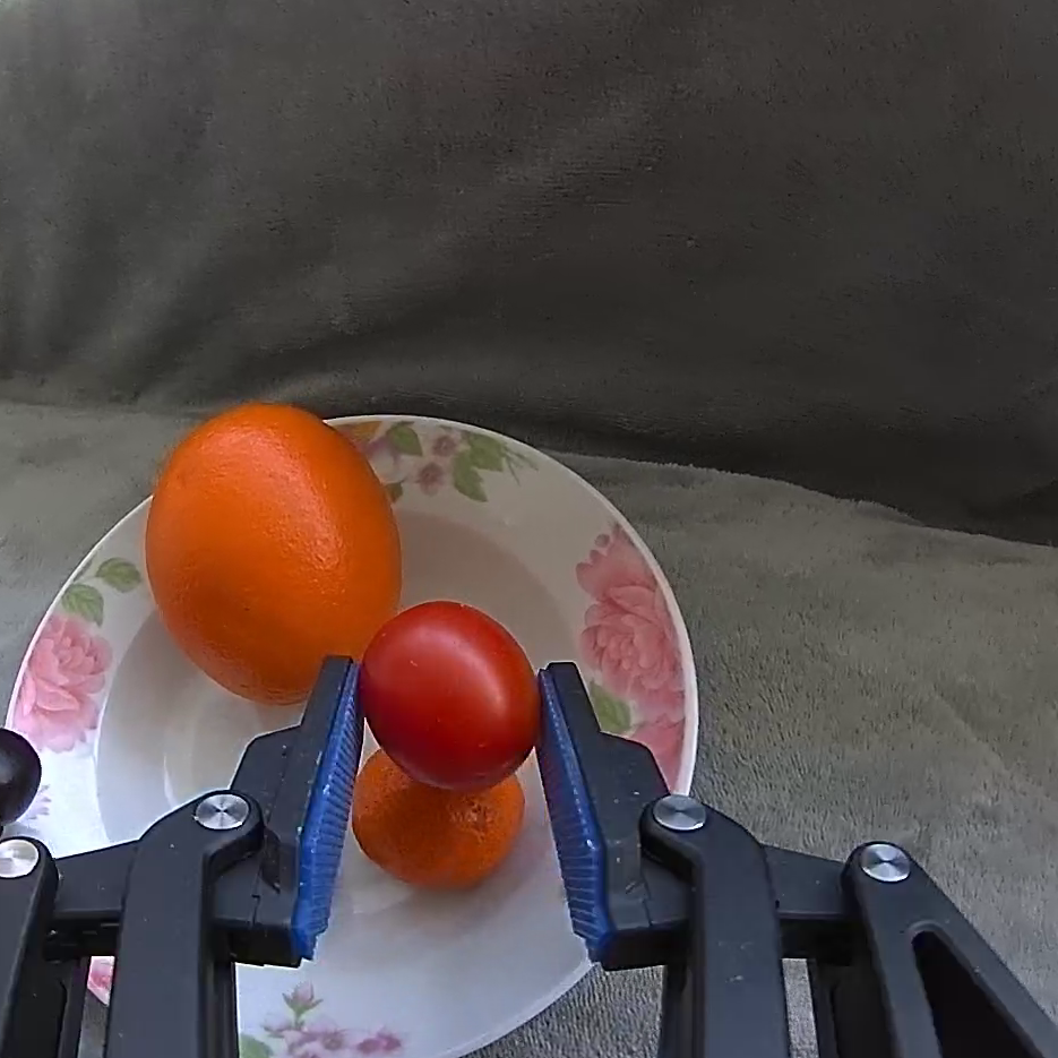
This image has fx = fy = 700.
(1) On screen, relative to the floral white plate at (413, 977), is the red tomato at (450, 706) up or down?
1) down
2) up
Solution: 2
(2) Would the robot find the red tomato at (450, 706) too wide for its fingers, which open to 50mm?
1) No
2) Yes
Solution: 1
